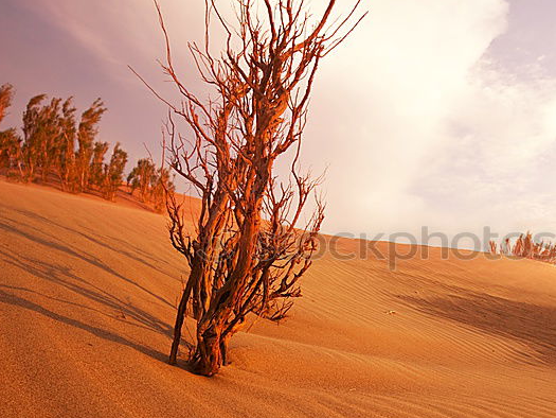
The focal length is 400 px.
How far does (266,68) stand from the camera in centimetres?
258

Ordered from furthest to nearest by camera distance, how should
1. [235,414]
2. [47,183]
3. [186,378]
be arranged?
[47,183] → [186,378] → [235,414]

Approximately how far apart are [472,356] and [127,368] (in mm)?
4649

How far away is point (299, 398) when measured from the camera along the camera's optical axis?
7.78ft

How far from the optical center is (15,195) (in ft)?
22.4

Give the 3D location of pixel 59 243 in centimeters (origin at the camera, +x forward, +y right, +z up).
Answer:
(489, -216, -41)

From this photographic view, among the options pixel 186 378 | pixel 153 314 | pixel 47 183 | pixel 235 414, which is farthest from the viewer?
pixel 47 183

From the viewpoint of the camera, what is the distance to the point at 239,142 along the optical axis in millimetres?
2593

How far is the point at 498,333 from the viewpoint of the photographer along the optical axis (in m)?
6.42

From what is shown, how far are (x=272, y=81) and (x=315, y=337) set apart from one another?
328 centimetres

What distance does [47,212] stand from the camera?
6.37 m

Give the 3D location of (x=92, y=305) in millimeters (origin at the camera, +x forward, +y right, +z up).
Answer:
(3338, -1295, -737)

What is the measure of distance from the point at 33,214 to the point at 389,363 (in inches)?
188

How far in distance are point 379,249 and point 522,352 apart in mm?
9774

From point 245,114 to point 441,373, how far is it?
329 centimetres

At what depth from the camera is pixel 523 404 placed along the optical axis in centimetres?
274

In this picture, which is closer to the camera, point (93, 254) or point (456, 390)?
point (456, 390)

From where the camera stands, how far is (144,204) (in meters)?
20.8

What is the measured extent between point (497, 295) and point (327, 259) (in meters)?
4.83

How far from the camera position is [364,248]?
49.1 feet

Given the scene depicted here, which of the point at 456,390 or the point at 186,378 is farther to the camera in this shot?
the point at 456,390

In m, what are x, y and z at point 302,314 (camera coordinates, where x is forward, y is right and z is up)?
(5.83, 0.40, -1.56)

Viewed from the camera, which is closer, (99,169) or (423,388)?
(423,388)
